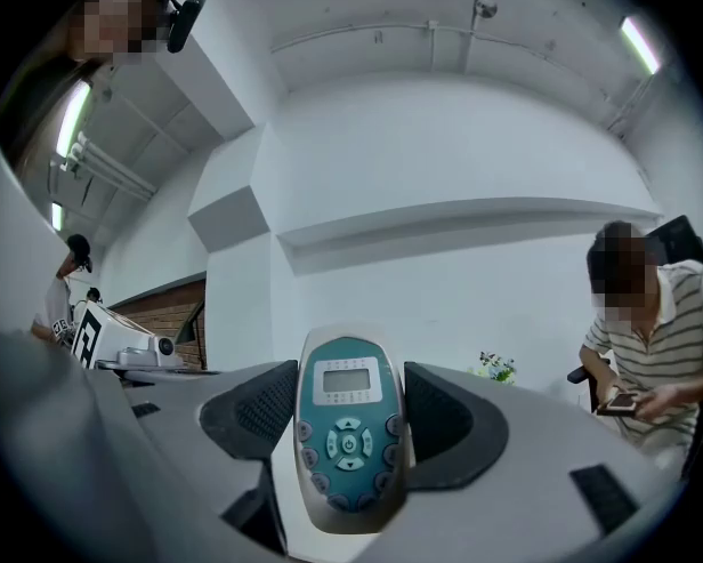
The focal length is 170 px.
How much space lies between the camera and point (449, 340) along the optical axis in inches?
24.77

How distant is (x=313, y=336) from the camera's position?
10.2 centimetres

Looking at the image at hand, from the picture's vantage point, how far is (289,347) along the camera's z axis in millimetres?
643

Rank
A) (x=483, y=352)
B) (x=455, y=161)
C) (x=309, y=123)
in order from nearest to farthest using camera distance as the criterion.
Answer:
(x=483, y=352), (x=455, y=161), (x=309, y=123)

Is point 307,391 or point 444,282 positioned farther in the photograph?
point 444,282

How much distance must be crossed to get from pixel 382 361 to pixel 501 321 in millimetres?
822

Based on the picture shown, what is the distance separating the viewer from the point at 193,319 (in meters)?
0.713

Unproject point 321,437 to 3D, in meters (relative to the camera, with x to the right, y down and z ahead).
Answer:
(-0.014, 0.072, 0.063)

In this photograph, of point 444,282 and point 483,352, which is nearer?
point 483,352

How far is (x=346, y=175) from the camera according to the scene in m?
0.687

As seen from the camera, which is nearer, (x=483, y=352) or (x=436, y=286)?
(x=483, y=352)

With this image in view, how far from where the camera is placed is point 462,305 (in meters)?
0.648

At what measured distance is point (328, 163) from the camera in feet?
2.365

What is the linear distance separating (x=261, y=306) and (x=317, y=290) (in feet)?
0.844

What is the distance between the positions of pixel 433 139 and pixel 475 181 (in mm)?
310

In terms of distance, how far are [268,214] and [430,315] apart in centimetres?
79.1

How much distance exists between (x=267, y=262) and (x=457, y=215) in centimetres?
84.8

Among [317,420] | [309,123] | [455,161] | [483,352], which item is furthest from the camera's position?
[309,123]

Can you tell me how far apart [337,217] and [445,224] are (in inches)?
19.94

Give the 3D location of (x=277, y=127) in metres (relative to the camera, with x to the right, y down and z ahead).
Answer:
(-0.501, -1.049, 0.881)

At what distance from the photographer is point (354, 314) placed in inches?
28.40

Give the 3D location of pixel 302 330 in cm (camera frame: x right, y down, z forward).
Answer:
(-21.8, 22.2, 74.5)

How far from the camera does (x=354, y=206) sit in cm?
64.7
